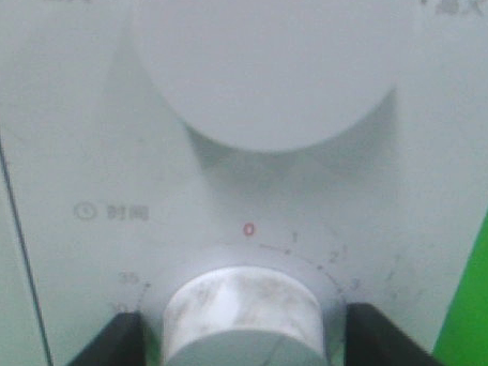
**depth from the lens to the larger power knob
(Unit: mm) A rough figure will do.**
71 millimetres

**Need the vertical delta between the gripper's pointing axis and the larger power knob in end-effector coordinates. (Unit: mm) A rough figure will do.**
Up: 65 millimetres

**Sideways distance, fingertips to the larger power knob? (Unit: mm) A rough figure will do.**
Right: 3 millimetres

